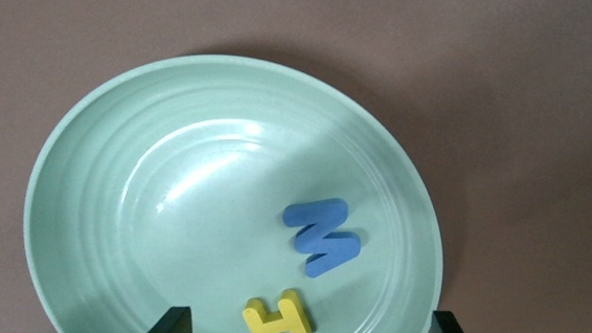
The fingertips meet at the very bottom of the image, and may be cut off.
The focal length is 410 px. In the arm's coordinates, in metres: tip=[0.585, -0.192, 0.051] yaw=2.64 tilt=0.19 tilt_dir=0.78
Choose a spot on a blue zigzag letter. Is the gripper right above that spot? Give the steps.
Blue zigzag letter: at (333, 248)
Spot straight below the gripper: (322, 273)
Error right in the image ≈ 0.006 m
Error up in the image ≈ 0.015 m
Image right, in the arm's axes = (cos(yaw), sin(yaw)) = (cos(2.64), sin(2.64)) = (-0.877, 0.481)
Image up, in the arm's axes = (-sin(yaw), cos(yaw)) = (-0.481, -0.877)
Move = error right · image right + error up · image up = 0.006 · (-0.877, 0.481) + 0.015 · (-0.481, -0.877) = (-0.012, -0.010) m
New position = tip + move = (0.585, -0.192) + (-0.012, -0.010) = (0.573, -0.202) m
Length of the move = √((-0.012)² + (-0.010)²) = 0.016 m
Lined up (within 0.02 m)? 0.016 < 0.02, so yes
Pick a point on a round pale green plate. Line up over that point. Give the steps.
Round pale green plate: at (165, 178)
Spot straight below the gripper: (322, 273)
Error right in the image ≈ -0.080 m
Error up in the image ≈ 0.050 m
Image right, in the arm's axes = (cos(yaw), sin(yaw)) = (cos(2.64), sin(2.64)) = (-0.877, 0.481)
Image up, in the arm's axes = (-sin(yaw), cos(yaw)) = (-0.481, -0.877)
Move = error right · image right + error up · image up = -0.080 · (-0.877, 0.481) + 0.050 · (-0.481, -0.877) = (0.046, -0.082) m
New position = tip + move = (0.585, -0.192) + (0.046, -0.082) = (0.631, -0.274) m
Length of the move = √(0.046² + (-0.082)²) = 0.094 m
Lined up before the move (within 0.02 m)? 0.094 ≥ 0.02, so no
